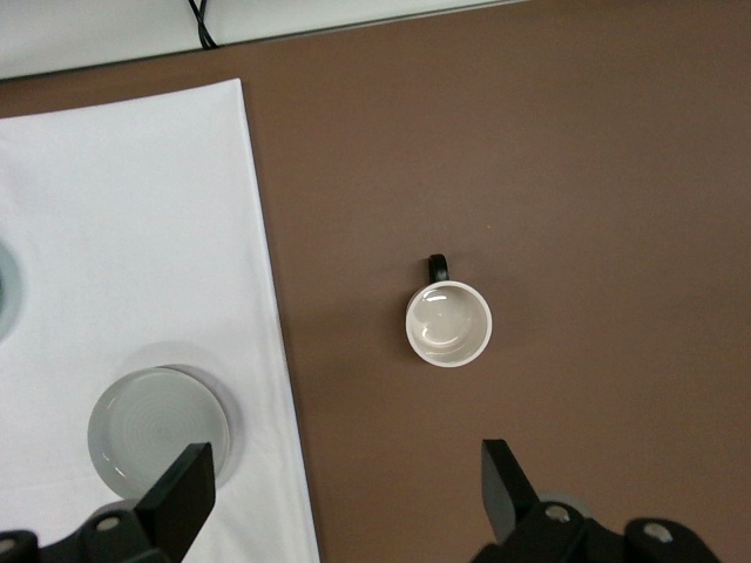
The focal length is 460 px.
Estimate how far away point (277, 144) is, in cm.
58.0
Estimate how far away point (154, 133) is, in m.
0.58
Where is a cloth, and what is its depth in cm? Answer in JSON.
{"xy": [128, 235], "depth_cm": 58.7}
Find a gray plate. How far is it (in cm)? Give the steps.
Pixel: (159, 432)
Opposite edges: (88, 443), (225, 417)
Apparent size = sqrt((225 - 88)^2 + (443 - 417)^2) = 139 px
Real size: about 19.0 cm
Depth = focal length * real size / apparent size = 460 * 19.0 / 139 = 62.9 cm
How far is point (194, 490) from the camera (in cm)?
13.2
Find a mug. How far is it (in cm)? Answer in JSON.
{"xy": [447, 323], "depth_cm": 58.3}
